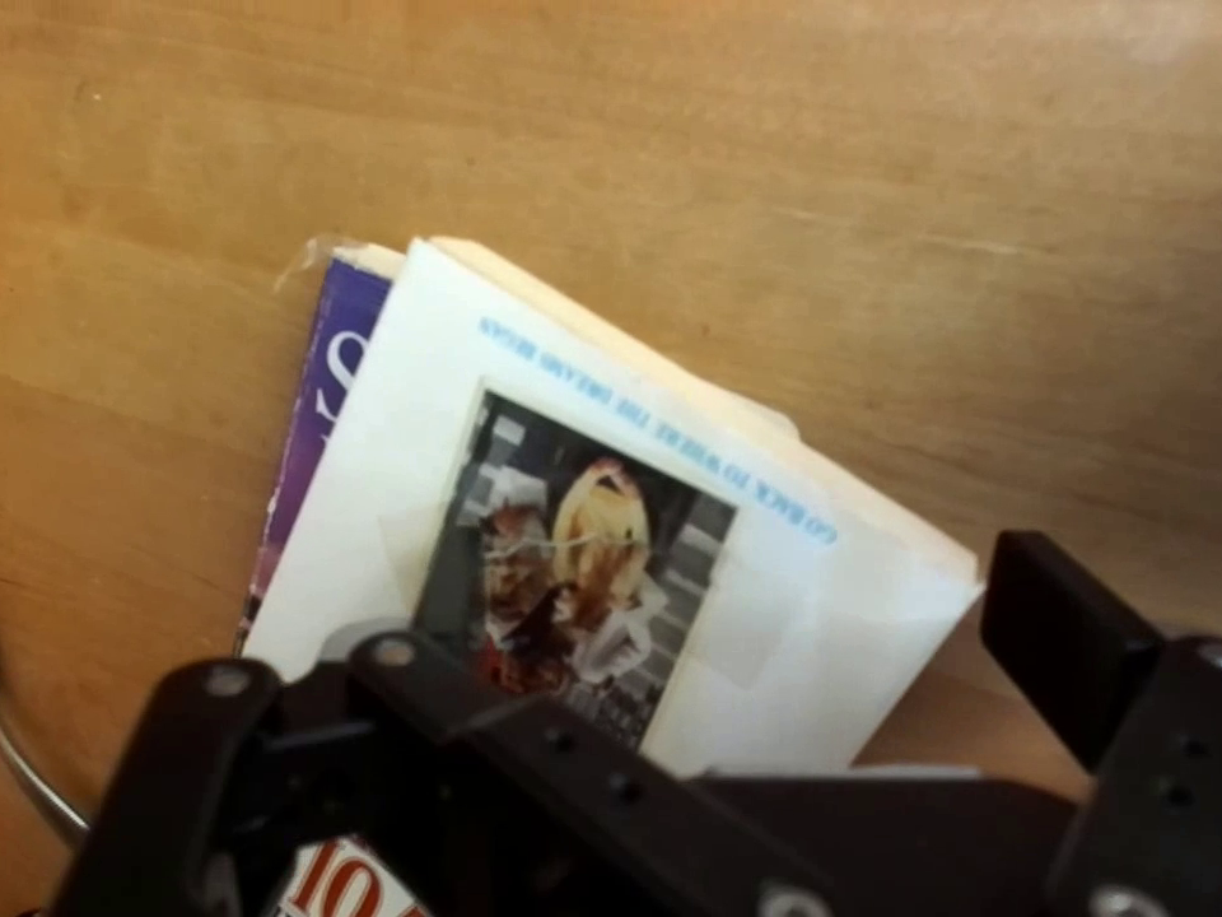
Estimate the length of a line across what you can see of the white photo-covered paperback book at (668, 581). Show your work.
Actual size: about 10.7 cm
Endpoints: (330, 440), (910, 682)
Apparent size = sqrt((910 - 330)^2 + (682 - 440)^2) = 628 px
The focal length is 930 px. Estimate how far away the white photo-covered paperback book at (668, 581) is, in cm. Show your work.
Distance = focal length * actual size / apparent size = 930 * 10.7 / 628 = 15.8 cm
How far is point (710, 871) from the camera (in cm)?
7.3
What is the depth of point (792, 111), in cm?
17.8
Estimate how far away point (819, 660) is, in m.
0.14
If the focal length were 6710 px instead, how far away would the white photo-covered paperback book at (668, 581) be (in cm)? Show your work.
Distance = focal length * actual size / apparent size = 6710 * 10.7 / 628 = 114.3 cm
